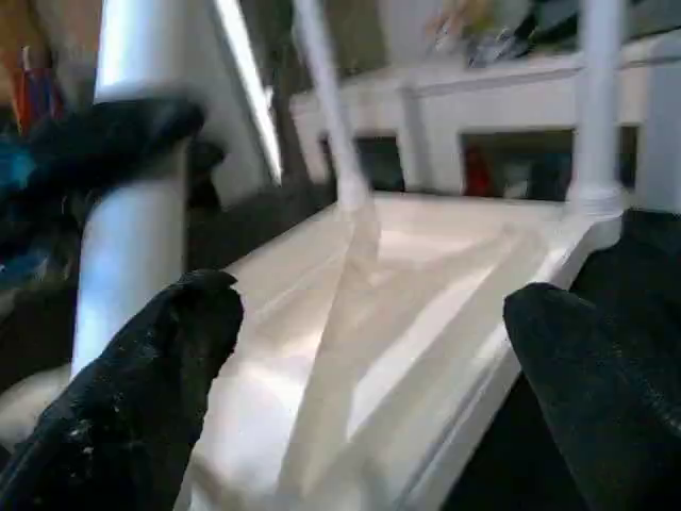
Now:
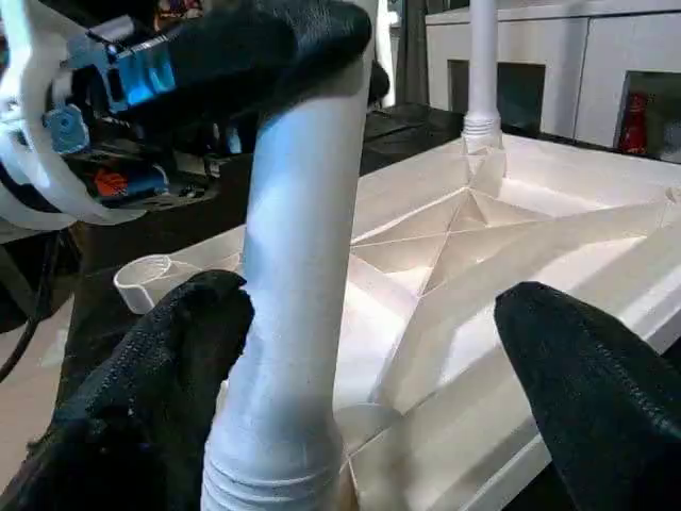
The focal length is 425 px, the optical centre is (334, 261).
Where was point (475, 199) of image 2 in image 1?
[356, 259]
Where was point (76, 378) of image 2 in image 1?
out of view
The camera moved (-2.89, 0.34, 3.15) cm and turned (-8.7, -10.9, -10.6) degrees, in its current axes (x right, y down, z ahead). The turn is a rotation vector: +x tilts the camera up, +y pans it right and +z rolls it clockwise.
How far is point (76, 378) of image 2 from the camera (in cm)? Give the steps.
Same point in image 1: out of view, so can't triangulate
Estimated depth ≈ 32.6 cm
